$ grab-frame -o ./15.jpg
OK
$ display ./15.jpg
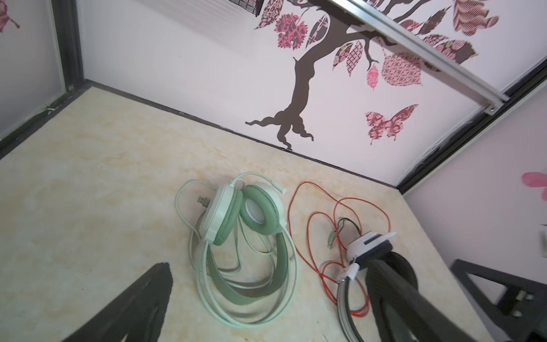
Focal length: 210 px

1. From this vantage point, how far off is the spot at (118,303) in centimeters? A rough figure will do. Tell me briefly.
About 7 cm from the camera.
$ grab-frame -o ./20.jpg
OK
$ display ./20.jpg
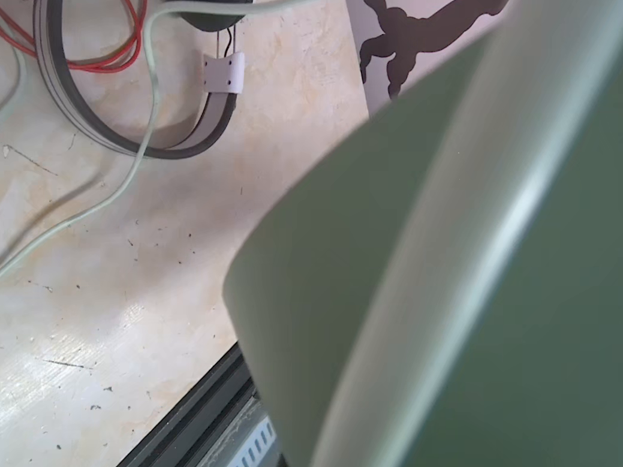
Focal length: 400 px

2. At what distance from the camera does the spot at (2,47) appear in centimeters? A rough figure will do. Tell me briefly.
That's 26 cm.
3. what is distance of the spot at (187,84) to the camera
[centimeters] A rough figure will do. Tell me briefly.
Its depth is about 38 cm.
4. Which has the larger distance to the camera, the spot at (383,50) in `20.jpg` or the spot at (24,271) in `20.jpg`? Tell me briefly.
The spot at (383,50) in `20.jpg` is deeper.
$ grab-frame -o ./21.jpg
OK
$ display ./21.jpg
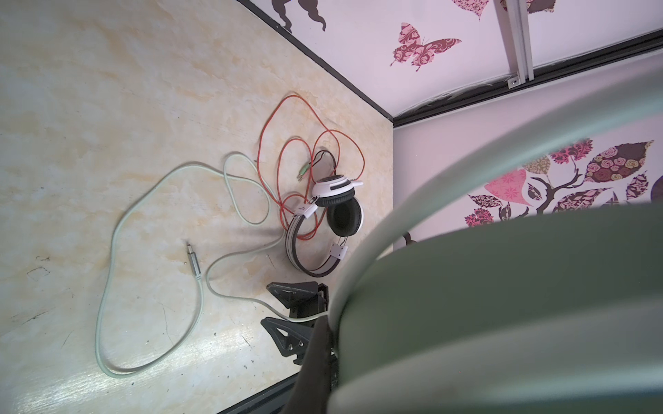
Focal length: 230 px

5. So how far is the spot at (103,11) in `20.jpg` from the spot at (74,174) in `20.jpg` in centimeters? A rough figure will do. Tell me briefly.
Close to 12 cm.
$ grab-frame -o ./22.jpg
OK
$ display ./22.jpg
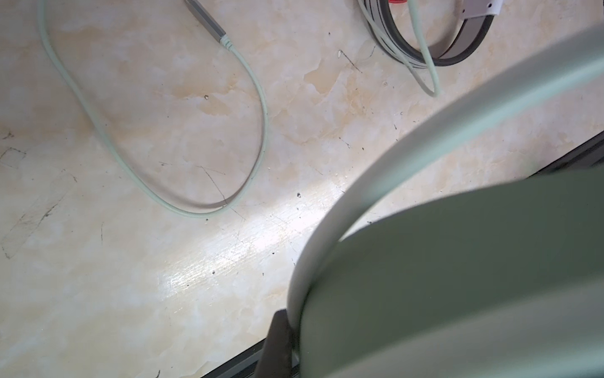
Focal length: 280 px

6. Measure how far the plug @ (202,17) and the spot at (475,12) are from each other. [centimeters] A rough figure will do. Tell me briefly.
Just about 30 cm.
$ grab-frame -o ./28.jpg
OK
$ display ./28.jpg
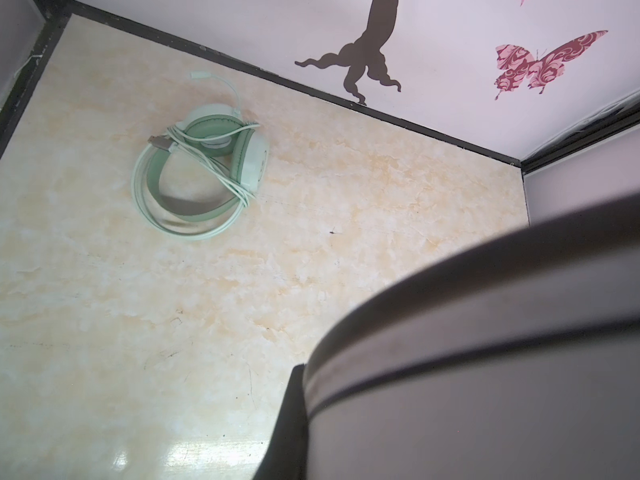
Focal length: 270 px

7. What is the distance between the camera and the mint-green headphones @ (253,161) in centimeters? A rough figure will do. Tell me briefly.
I'd estimate 42 cm.
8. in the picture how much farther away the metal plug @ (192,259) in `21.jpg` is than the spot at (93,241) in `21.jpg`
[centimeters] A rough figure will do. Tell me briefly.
My estimate is 7 cm.
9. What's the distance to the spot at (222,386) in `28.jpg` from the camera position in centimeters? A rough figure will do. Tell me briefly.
42 cm or so.
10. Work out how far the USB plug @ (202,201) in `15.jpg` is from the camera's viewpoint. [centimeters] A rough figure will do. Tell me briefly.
Maybe 44 cm.
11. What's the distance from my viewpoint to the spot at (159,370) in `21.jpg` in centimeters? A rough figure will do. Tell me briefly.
Somewhere near 33 cm.
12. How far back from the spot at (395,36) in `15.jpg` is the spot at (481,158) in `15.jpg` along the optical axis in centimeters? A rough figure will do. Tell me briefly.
By about 22 cm.
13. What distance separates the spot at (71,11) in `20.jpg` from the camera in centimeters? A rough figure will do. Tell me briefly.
About 30 cm from the camera.
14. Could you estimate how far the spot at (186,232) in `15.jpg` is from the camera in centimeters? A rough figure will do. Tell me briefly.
Looks like 39 cm.
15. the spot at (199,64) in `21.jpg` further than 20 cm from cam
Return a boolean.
true
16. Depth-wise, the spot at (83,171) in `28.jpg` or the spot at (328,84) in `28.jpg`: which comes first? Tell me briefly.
The spot at (83,171) in `28.jpg`, I think.
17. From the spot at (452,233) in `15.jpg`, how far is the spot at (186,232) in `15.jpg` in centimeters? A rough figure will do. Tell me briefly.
Looks like 87 cm.
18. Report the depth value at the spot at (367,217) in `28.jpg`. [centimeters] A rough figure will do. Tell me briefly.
I'd estimate 58 cm.
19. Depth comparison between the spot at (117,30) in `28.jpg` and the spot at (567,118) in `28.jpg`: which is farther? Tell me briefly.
The spot at (567,118) in `28.jpg` is deeper.
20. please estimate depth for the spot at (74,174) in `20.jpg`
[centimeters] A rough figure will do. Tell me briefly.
30 cm from the camera.
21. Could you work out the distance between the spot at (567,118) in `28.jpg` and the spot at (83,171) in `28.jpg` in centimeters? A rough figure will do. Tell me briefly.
My estimate is 106 cm.
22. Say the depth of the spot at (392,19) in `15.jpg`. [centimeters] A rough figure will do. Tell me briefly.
Roughly 51 cm from the viewpoint.
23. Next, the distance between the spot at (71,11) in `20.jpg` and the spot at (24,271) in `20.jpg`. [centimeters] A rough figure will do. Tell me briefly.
About 18 cm apart.
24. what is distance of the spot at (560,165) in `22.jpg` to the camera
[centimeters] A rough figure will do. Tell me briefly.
Looks like 47 cm.
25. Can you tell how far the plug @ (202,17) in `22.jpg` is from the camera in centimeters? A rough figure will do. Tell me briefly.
Around 23 cm.
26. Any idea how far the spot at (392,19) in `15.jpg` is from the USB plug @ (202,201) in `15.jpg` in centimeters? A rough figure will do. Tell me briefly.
62 cm or so.
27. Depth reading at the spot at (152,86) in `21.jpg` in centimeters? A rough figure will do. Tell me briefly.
The camera is 35 cm from the spot at (152,86) in `21.jpg`.
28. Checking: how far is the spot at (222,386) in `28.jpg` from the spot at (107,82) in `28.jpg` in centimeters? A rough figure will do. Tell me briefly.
52 cm or so.
